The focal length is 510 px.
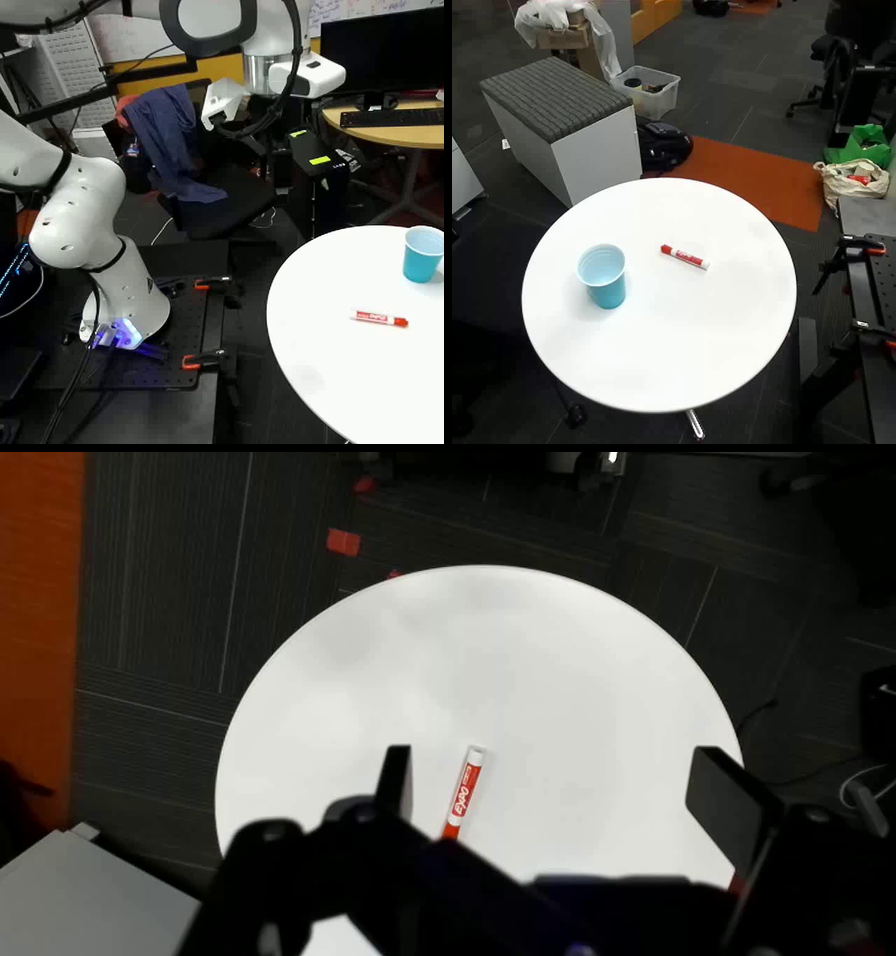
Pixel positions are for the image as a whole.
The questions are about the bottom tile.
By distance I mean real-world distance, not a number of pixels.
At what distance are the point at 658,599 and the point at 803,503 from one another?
13.88 inches

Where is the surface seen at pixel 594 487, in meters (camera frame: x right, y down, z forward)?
(0.298, -0.457, 1.077)

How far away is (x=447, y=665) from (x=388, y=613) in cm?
7.9

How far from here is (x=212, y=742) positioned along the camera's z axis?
1.283 m

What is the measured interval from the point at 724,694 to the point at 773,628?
180 millimetres

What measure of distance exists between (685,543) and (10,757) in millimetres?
1716

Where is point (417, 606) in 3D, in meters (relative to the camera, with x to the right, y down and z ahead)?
(-0.036, -0.098, 0.514)

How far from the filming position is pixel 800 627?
3.874 ft

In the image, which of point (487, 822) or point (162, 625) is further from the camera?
point (162, 625)

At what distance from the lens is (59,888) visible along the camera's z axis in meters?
1.194

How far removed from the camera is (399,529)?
1.126 m

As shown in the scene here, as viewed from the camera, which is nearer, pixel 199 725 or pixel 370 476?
pixel 370 476

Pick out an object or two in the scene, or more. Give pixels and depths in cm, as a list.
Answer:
- marker (465, 790): 56.8 cm

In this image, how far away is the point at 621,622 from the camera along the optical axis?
20.60 inches

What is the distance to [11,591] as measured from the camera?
46.66 inches

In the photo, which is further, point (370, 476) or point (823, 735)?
point (823, 735)

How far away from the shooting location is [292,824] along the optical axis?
0.112 m

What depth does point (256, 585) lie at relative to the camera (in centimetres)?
116.6
